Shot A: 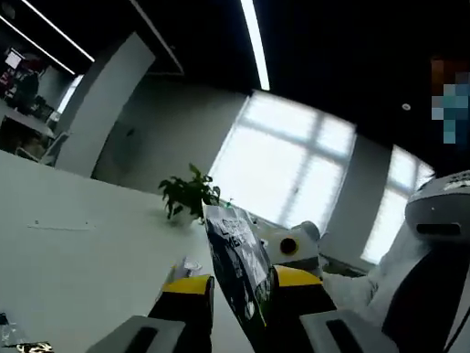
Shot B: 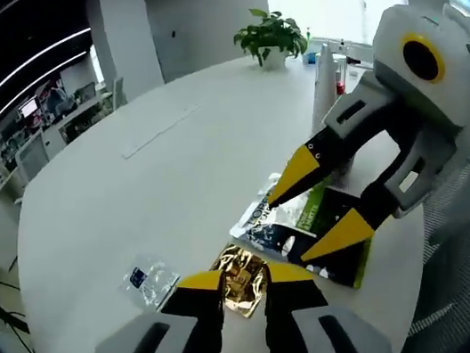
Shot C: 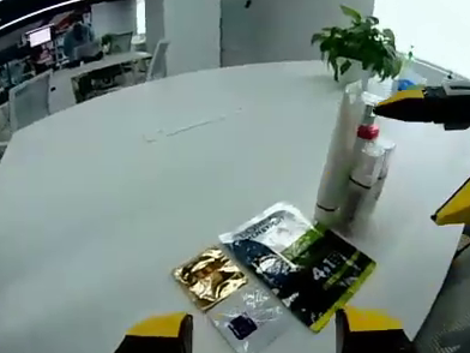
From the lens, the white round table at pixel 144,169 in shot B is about 0.34m away.
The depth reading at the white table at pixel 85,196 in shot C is 0.38m.
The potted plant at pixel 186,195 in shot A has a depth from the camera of 1.05m.
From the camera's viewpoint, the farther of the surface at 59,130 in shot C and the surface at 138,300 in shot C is the surface at 59,130 in shot C.
